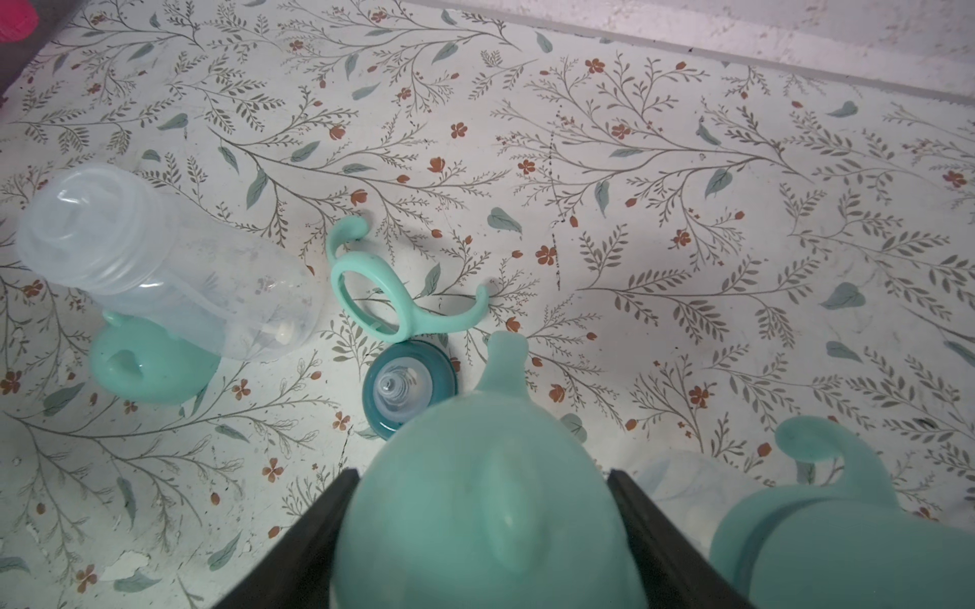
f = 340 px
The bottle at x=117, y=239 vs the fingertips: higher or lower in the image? The bottle at x=117, y=239 is higher in the image.
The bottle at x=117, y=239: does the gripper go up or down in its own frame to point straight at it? Go up.
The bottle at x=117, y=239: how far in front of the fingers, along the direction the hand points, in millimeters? I'd say 74 millimeters.
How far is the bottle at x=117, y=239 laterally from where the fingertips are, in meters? Estimate: 0.156 meters left.
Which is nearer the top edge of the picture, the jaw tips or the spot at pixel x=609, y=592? The jaw tips are closer to the top edge than the spot at pixel x=609, y=592.
